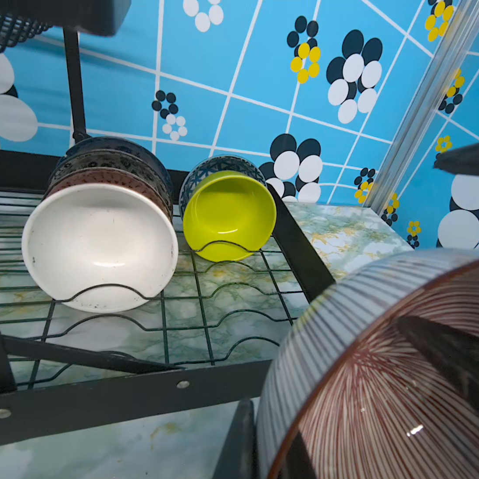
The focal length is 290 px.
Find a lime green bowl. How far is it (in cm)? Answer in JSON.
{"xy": [231, 209], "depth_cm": 38.5}
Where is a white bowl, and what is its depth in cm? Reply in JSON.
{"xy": [100, 236], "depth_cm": 28.5}
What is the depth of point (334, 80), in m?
0.52
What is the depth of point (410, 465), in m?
0.12
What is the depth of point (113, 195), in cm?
24.1
